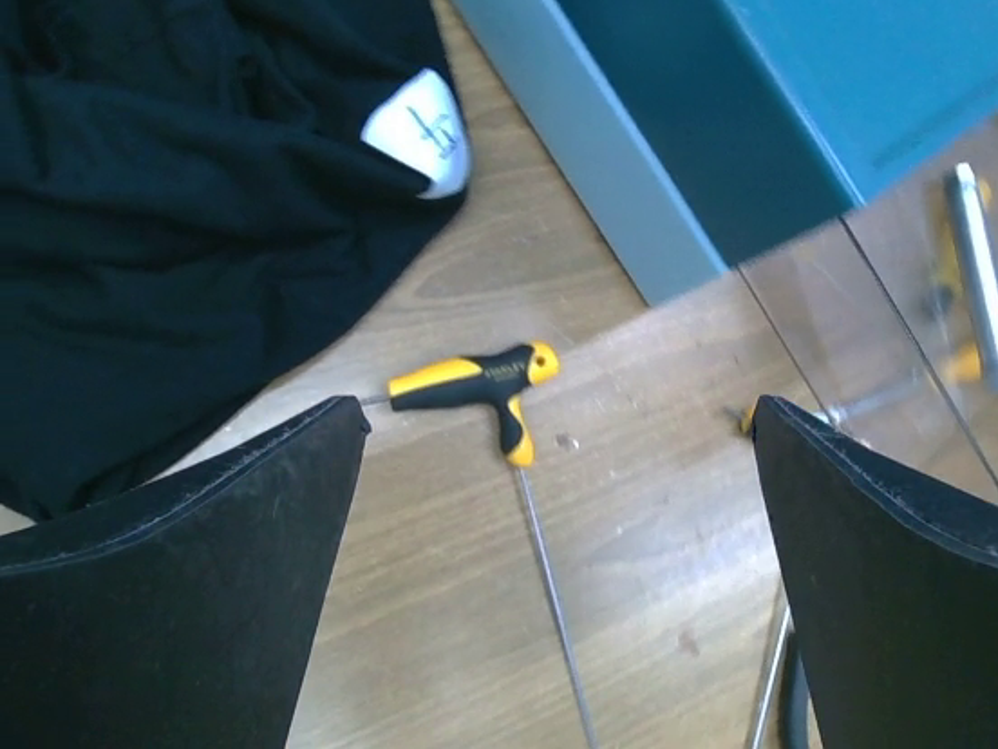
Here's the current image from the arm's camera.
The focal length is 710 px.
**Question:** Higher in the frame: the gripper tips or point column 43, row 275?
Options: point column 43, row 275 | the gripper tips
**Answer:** point column 43, row 275

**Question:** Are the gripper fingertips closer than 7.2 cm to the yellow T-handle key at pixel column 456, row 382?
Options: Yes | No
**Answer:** No

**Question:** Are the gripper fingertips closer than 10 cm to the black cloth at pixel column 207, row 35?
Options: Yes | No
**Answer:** No

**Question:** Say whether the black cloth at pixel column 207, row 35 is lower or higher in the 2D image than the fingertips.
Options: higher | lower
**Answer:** higher

